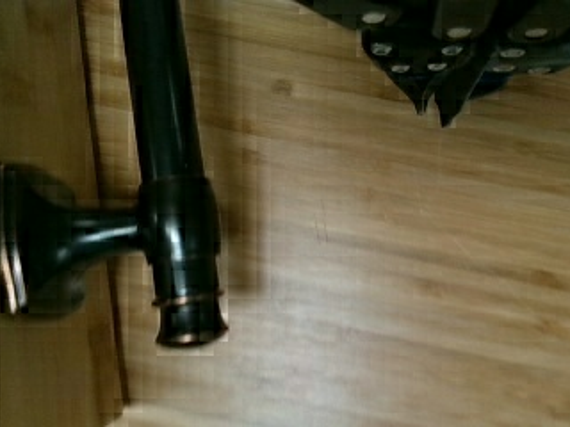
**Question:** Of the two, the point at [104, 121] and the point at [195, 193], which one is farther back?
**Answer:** The point at [104, 121] is more distant.

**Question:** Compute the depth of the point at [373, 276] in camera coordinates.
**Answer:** About 257 mm from the camera.

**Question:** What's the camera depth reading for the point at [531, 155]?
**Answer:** Estimated at 255 mm.

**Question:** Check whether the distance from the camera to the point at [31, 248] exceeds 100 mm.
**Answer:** Yes.

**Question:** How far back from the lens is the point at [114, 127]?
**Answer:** 274 mm or so.

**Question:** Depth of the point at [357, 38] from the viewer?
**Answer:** 267 mm.

